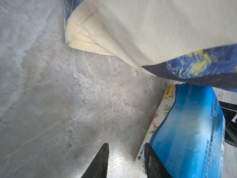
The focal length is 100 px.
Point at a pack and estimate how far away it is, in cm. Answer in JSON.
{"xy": [187, 131], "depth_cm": 10.7}
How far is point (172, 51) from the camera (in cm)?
6.7
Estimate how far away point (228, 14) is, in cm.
4.5
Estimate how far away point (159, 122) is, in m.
0.139
